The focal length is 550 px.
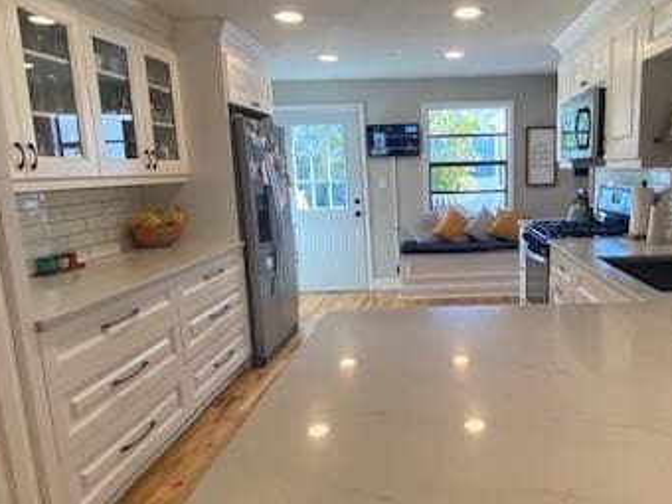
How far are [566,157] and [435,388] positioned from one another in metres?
3.05

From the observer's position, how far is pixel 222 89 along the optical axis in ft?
12.0

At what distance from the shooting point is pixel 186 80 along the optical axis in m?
3.66

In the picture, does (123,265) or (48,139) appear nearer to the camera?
(48,139)

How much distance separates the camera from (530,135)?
18.1 feet

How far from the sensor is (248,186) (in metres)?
3.74

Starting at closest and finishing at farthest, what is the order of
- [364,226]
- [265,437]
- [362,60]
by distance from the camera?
[265,437] → [362,60] → [364,226]

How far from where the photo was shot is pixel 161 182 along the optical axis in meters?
3.52

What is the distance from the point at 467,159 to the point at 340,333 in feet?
15.5

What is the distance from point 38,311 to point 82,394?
1.18 ft

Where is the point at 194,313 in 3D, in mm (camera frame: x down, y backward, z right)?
(328, -3144, -710)

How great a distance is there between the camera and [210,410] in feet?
11.0

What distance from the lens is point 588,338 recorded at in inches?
47.1

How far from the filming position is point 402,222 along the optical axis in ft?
19.4

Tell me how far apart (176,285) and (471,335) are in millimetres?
1989

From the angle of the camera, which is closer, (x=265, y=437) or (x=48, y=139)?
(x=265, y=437)

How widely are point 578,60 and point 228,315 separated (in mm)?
2780

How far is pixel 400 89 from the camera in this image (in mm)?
5703

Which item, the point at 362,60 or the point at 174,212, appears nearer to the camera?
the point at 174,212

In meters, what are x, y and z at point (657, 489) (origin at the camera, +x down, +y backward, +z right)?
(0.30, -0.63, 0.41)

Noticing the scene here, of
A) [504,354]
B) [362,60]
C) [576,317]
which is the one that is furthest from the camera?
[362,60]

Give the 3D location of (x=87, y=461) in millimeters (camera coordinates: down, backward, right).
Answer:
(783, -2283, -886)

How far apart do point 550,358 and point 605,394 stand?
0.19 metres
